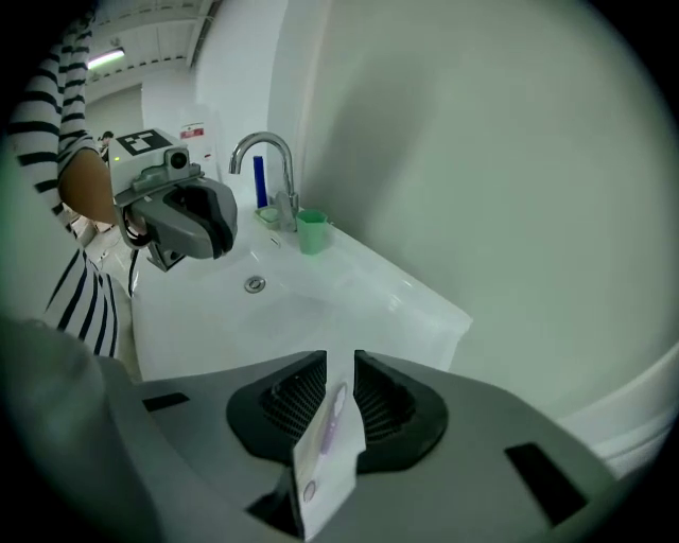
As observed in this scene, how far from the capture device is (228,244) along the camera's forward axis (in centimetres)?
10.5

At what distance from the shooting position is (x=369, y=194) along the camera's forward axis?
0.447 meters

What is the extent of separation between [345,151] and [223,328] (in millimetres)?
618

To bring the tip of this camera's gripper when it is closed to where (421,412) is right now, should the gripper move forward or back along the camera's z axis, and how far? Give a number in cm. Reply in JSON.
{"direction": "back", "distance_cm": 6.4}

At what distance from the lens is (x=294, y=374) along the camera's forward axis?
7.3cm

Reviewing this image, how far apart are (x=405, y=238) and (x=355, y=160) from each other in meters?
0.275

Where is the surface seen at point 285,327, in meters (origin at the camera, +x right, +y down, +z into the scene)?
(-0.139, 0.142, 0.384)

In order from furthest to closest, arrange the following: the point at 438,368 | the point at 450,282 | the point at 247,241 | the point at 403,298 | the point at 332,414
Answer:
1. the point at 247,241
2. the point at 450,282
3. the point at 403,298
4. the point at 438,368
5. the point at 332,414

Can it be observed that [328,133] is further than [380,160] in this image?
Yes

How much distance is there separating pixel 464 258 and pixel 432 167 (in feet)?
0.750

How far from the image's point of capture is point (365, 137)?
366 millimetres

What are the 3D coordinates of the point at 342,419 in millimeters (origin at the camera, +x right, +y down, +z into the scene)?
(2, 211, 180)

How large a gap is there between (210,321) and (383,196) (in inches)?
23.30

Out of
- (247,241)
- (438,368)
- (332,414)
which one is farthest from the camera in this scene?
(247,241)

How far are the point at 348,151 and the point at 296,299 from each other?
47.3 centimetres

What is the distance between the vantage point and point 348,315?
0.310 m

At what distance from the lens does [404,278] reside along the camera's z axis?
33.6 cm

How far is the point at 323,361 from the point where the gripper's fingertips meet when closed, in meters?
0.011

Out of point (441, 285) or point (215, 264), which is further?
point (215, 264)

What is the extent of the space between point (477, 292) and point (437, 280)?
0.112 m

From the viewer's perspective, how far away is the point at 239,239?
21.09 inches

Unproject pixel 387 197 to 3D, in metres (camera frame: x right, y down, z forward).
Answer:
(0.131, -0.205, 0.413)

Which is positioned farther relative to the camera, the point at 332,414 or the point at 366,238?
the point at 366,238

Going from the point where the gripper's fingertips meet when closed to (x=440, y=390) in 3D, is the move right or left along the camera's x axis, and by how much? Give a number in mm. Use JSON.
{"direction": "right", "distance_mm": 50}

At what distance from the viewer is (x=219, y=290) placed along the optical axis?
425 millimetres

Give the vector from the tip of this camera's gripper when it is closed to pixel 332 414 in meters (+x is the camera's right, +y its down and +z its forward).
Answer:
(-0.004, 0.151, 0.077)

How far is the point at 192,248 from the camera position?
0.092 meters
